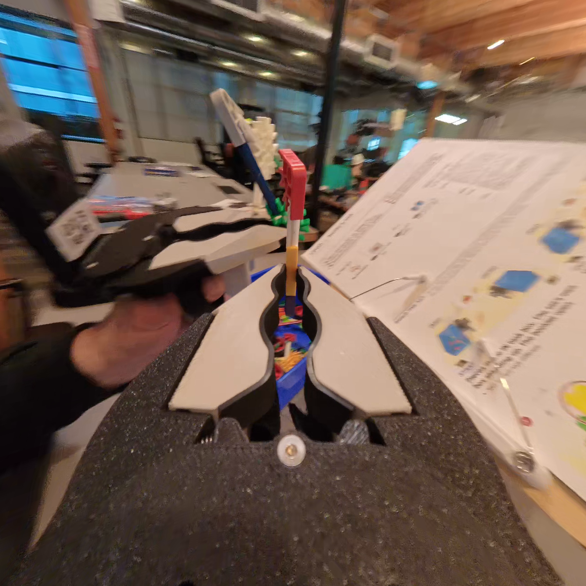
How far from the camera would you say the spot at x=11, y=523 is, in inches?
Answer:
Its depth is about 8.8 inches.
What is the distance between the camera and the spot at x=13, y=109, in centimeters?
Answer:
Roughly 377.9 centimeters from the viewpoint.
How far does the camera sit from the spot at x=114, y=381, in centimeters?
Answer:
It's roughly 21.0 centimeters from the lens.
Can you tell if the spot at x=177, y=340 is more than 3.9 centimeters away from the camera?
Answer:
Yes
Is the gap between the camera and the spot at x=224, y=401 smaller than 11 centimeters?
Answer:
Yes
